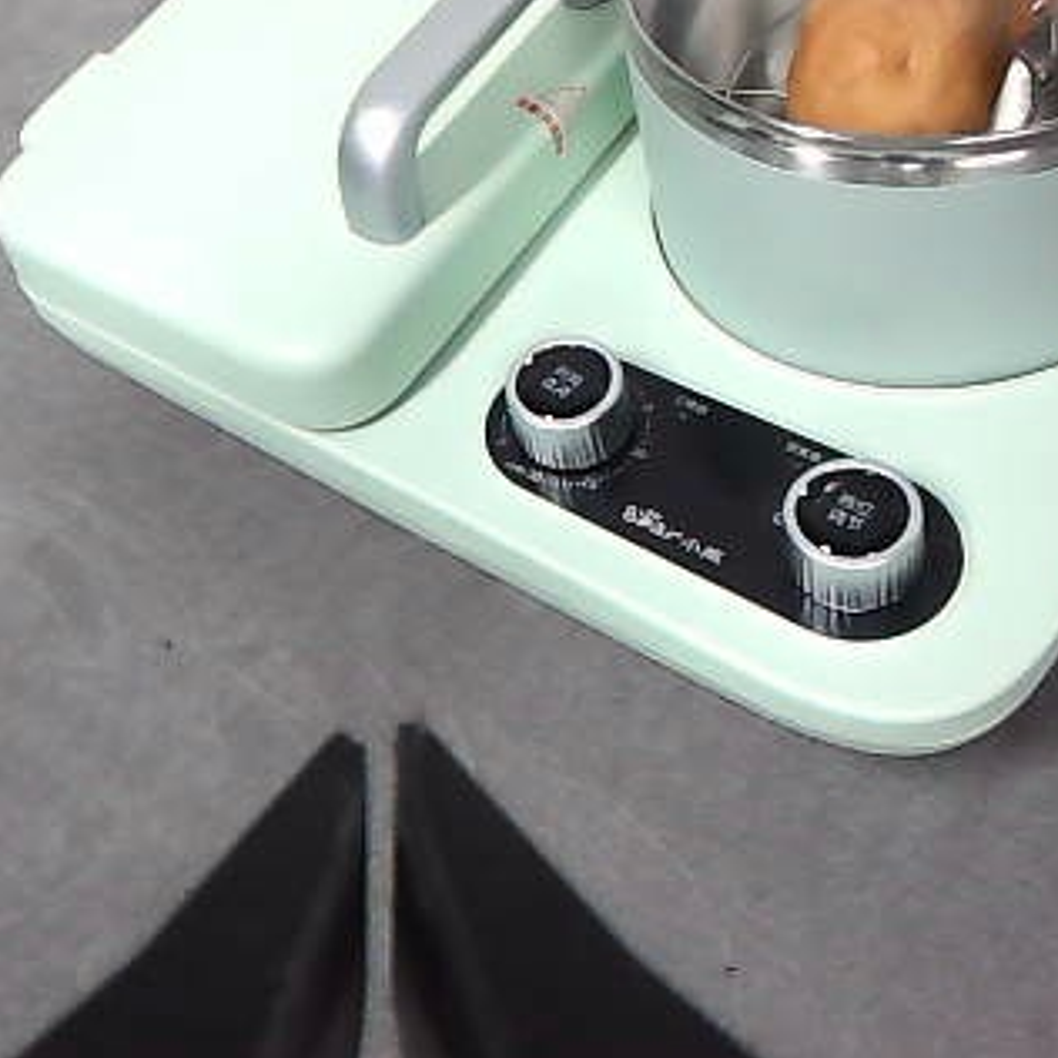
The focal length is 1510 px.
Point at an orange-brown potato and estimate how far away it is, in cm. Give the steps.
Location: (915, 25)
Opposite edges: (805, 20), (1029, 20)
Apparent span = 1029 − 805 = 224 px
True span ≈ 5.8 cm
Depth = focal length × true span / apparent span = 1510 × 5.8 / 224 = 39.1 cm
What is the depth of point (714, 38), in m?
0.422
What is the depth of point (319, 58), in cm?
49.1
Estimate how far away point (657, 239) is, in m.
0.453
